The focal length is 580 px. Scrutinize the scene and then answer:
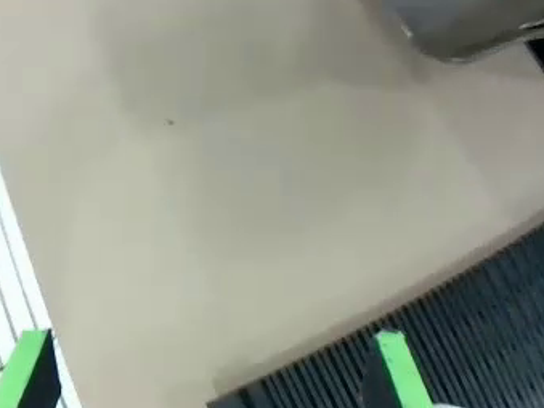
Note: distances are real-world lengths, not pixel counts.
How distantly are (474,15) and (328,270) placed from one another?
10.46 inches

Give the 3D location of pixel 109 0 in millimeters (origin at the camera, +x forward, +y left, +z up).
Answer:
(612, 182, 233)

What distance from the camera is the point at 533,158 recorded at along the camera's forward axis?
579mm

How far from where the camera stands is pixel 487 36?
1.265ft

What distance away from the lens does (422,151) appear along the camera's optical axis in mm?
575

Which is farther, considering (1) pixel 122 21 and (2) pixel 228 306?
(1) pixel 122 21

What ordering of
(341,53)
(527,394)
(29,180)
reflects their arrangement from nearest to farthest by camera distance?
(527,394), (29,180), (341,53)

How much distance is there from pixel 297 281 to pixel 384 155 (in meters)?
0.155

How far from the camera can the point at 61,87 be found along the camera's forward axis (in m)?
0.580

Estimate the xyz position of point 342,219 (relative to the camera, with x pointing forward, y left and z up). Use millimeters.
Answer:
(552, -68, -15)

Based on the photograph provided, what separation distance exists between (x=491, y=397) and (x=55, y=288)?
1.396 feet

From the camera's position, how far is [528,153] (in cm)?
58.0

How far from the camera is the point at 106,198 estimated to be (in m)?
0.549

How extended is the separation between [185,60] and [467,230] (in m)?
0.340

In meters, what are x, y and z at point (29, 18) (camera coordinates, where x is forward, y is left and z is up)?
(0.604, 0.278, 0.216)

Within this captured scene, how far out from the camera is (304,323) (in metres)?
0.524

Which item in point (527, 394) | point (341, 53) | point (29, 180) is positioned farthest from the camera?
point (341, 53)

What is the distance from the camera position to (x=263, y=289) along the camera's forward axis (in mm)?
531

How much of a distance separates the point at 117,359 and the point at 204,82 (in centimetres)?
29.1

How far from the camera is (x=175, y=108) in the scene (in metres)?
0.578

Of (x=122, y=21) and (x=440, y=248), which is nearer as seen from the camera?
(x=440, y=248)

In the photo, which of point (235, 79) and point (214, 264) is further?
point (235, 79)

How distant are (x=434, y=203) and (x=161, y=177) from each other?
27.1cm
